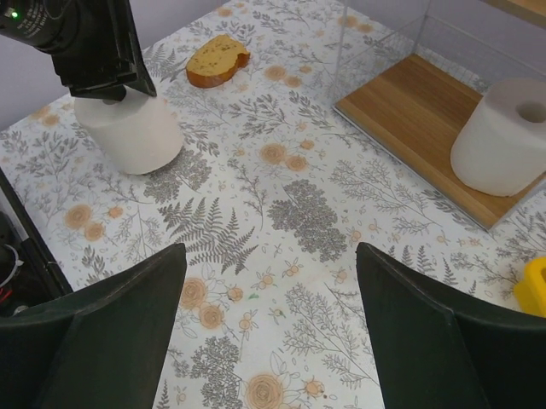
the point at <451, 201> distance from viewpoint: 45.6 cm.
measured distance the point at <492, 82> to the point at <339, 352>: 51.0 cm.
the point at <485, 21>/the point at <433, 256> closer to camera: The point at <433, 256>.
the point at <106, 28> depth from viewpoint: 32.4 cm.
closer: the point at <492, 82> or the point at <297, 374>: The point at <297, 374>.
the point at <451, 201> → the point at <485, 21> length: 31.2 cm.
